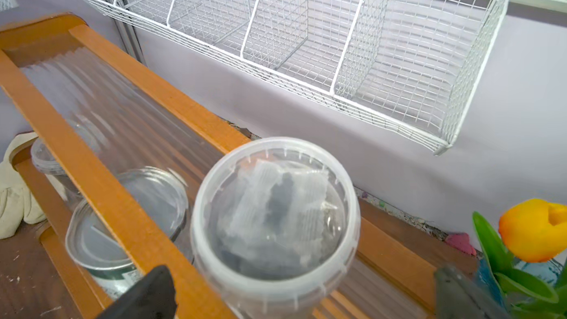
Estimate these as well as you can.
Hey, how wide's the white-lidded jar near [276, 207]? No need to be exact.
7cm
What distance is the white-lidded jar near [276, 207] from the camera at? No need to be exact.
11cm
